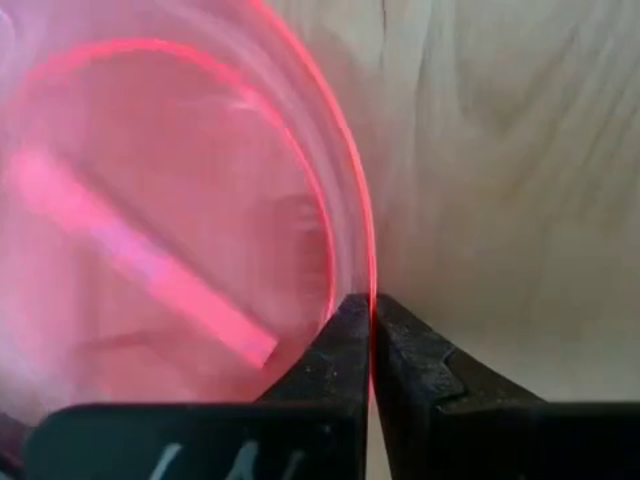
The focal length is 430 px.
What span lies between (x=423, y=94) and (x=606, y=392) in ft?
0.26

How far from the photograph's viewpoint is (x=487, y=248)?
9.9 cm

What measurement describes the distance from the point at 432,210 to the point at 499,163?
0.02 m

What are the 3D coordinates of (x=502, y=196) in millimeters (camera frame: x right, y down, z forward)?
(41, -10, 95)

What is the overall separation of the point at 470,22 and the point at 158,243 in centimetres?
10.2

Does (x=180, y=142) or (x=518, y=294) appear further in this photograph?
(x=180, y=142)

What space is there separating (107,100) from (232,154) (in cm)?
4.4

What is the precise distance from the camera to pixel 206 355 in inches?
5.29

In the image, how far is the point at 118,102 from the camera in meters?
0.13

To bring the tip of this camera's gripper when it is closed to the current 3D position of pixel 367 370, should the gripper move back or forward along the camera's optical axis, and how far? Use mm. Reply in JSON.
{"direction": "back", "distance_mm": 41}

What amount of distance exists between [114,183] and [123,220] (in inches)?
0.46

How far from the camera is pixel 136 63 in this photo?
122mm

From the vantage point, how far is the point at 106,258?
5.51 inches

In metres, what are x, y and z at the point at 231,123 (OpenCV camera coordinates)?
(-0.024, -0.031, 0.116)

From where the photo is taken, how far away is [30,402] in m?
0.17

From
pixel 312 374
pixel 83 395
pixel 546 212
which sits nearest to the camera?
pixel 312 374

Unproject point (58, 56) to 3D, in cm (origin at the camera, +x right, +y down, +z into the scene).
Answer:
(-7.8, -5.4, 12.9)

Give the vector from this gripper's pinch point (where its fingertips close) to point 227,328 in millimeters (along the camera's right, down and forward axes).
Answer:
(-40, 6, 21)

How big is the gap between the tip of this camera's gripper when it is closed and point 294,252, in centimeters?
2.7

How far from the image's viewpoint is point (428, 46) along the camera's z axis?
0.09 m

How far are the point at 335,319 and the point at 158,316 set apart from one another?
73 mm

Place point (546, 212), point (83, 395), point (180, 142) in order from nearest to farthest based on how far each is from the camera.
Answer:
point (546, 212)
point (180, 142)
point (83, 395)

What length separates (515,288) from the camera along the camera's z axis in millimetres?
98

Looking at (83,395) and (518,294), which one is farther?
(83,395)

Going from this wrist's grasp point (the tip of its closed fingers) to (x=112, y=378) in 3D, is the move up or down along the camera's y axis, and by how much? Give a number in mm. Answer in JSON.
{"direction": "down", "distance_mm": 28}

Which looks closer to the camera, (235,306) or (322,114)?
(322,114)

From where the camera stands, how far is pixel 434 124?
0.10 m
